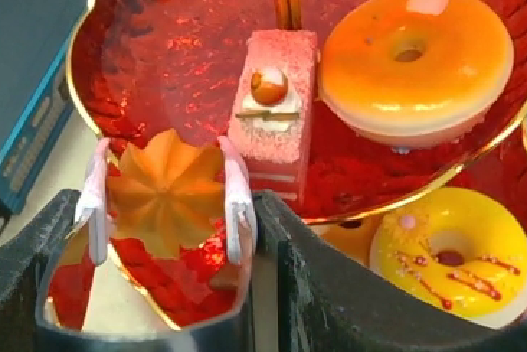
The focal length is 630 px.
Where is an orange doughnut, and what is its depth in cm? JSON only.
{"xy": [413, 65], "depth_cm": 23.0}
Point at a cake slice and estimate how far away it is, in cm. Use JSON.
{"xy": [272, 123], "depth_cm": 22.1}
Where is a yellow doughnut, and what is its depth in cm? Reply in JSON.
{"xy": [452, 254], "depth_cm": 27.6}
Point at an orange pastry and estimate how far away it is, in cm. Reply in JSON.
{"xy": [164, 185], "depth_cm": 15.4}
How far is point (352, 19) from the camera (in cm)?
24.9
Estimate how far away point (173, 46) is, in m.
0.29
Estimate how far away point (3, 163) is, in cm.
39.2
